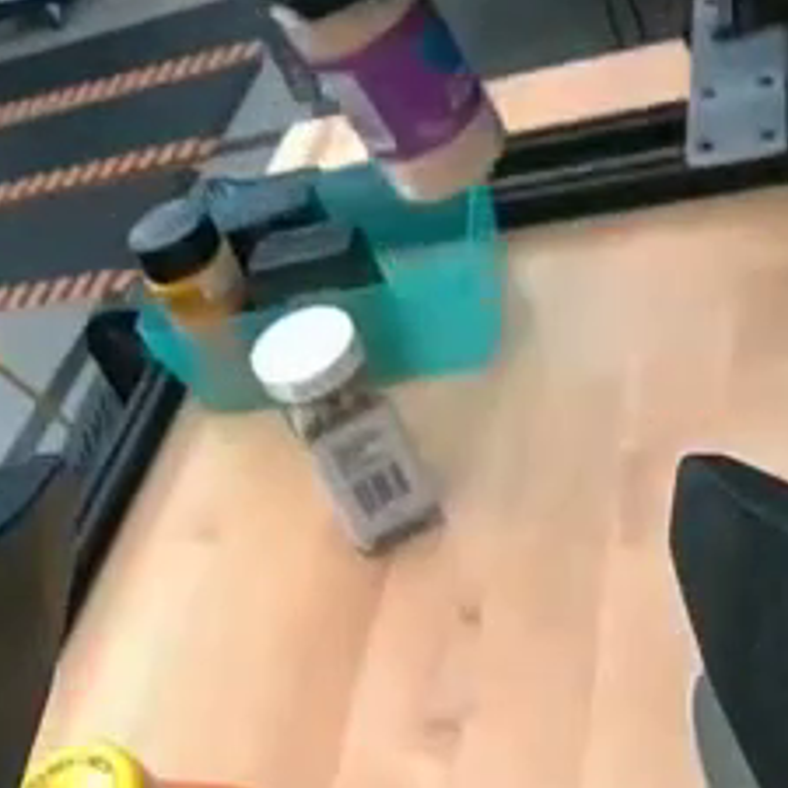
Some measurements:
Query: camera fixed. does the black lid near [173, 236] move left or right to get centred horizontally?
Result: right
Query: Is the width of the spice jar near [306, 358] under 20mm? Return a boolean.
Result: False
Query: Judging by depth from the camera, is the black lid farther or closer than the purple label?
Result: farther
Query: Looking at the gripper camera image, is the purple label wider than 90mm? Return a boolean.
Result: False
Query: When the black lid is moved to the purple label, does it go right or left in the photo?
Result: right
